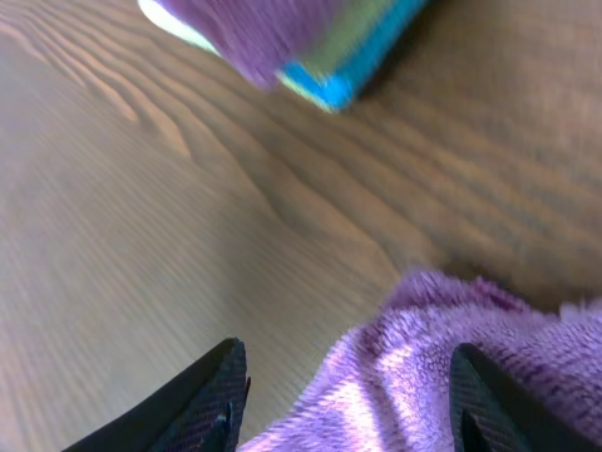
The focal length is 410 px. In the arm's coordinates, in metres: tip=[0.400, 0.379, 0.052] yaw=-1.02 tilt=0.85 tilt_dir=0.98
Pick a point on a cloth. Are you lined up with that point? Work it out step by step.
Cloth: pixel (590, 358)
Where the gripper would land if lowered vertically: (385, 371)
Gap right in the picture ~ 0.053 m
Gap up in the picture ~ 0.004 m
Picture right, in the arm's axes = (cos(yaw), sin(yaw)) = (cos(-1.02), sin(-1.02)) = (0.523, -0.852)
Picture up, in the arm's axes = (-sin(yaw), cos(yaw)) = (0.852, 0.523)
Move = gap right * picture right + gap up * picture up = 0.053 * (0.523, -0.852) + 0.004 * (0.852, 0.523) = (0.031, -0.043) m
Target = tip + move = (0.400, 0.379) + (0.031, -0.043) = (0.431, 0.336) m
Length of the move = sqrt(0.031**2 + (-0.043)**2) = 0.053 m
Lined up (within 0.02 m)? 0.053 >= 0.02, so no
